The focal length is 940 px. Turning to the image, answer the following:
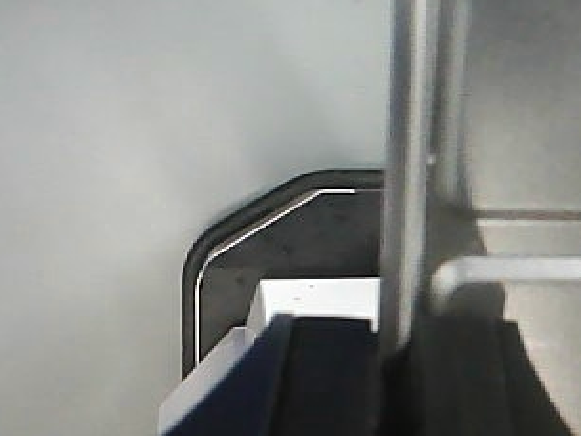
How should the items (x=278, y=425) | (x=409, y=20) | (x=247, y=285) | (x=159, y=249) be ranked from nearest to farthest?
(x=278, y=425), (x=409, y=20), (x=247, y=285), (x=159, y=249)

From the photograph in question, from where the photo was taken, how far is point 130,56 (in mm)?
1025

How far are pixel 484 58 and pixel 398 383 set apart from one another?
56 millimetres

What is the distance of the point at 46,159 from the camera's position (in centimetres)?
104.3

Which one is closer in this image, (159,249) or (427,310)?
(427,310)

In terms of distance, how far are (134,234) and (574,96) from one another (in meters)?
0.923

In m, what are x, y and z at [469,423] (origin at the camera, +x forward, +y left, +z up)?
(0.096, -0.018, -0.021)

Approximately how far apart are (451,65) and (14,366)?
99.1 centimetres

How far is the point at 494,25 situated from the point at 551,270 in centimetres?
4.0

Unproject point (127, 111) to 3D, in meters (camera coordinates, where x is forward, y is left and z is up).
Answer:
(1.034, 0.176, 0.115)

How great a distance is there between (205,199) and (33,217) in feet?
0.608

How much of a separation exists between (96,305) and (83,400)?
0.106 meters

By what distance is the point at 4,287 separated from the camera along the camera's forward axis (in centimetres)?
105.5

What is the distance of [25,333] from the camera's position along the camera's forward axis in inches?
41.59

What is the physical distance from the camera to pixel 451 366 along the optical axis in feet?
0.348

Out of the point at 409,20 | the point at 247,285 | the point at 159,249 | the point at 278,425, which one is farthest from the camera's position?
the point at 159,249

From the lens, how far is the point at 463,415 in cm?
9.7

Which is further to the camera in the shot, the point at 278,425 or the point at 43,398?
the point at 43,398

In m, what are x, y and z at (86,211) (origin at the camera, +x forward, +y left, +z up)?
(1.043, 0.219, 0.008)

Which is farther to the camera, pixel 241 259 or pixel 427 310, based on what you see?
pixel 241 259

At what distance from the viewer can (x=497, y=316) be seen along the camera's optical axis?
120 mm

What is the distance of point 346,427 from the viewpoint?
10.2cm

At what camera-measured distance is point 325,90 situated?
3.324 ft
